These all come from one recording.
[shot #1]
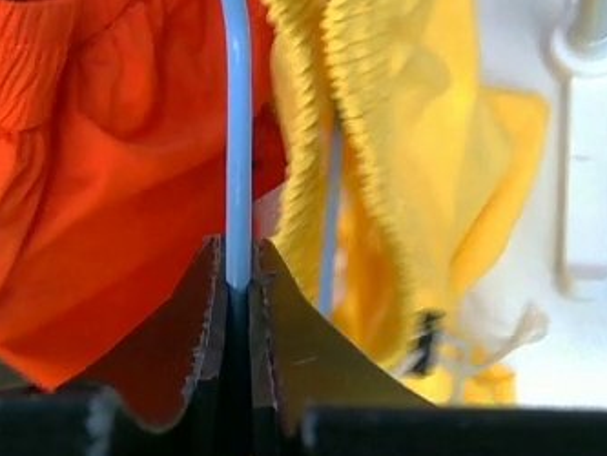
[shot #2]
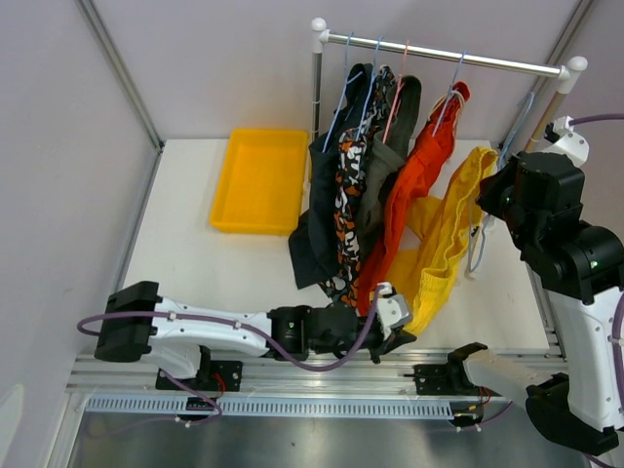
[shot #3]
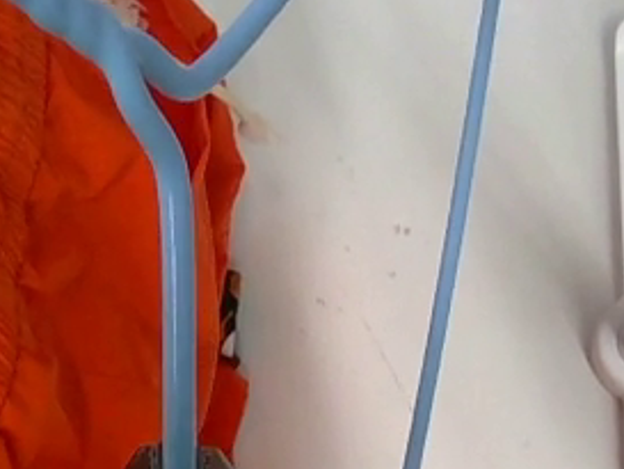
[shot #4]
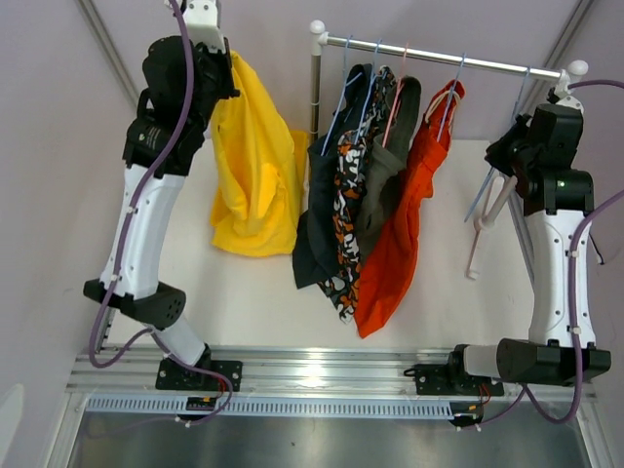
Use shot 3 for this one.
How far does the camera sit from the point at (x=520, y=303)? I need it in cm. 51.0 cm
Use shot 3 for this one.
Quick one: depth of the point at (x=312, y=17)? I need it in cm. 59.4 cm
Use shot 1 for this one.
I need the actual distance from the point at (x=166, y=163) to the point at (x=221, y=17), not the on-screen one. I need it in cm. 8.8 cm
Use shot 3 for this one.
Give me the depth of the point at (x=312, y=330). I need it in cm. 53.6 cm
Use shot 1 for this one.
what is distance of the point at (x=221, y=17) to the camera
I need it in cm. 35.1 cm
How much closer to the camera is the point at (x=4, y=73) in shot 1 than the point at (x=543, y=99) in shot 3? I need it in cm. 30.7 cm
